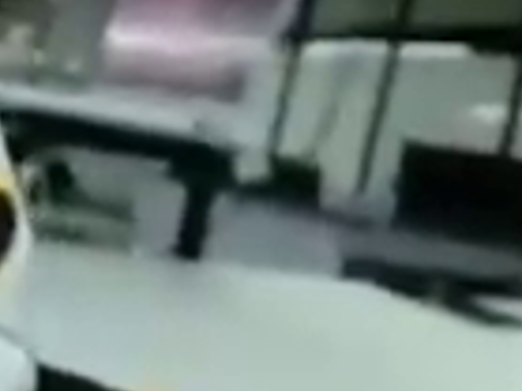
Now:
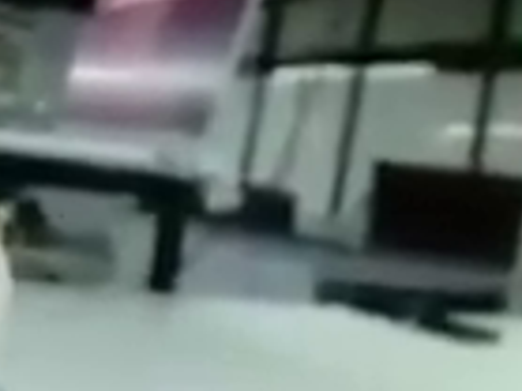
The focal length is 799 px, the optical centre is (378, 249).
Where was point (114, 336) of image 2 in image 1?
[137, 299]
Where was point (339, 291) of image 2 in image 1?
[364, 268]
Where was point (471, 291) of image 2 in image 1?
[495, 275]
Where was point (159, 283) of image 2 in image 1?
[185, 249]
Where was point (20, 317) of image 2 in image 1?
[42, 276]
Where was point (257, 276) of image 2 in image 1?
[282, 247]
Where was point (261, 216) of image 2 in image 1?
[288, 188]
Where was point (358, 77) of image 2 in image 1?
[393, 54]
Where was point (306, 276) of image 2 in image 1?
[331, 250]
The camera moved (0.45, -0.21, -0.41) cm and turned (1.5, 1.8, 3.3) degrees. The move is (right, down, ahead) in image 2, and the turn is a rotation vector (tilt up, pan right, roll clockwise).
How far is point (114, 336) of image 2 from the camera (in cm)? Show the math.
Same point in image 1: (137, 299)
Lens distortion: too large to triangulate
Estimated depth ≈ 54.8 cm
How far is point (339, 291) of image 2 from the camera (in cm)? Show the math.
Same point in image 1: (364, 268)
Lens distortion: small
Without the rotation = (364, 268) rotated by (-1.5, -1.8, -3.3) degrees = (341, 290)
Disparity in x = 341 − 339 = 2 px, too small to triangulate
Estimated depth ≈ 251.6 cm
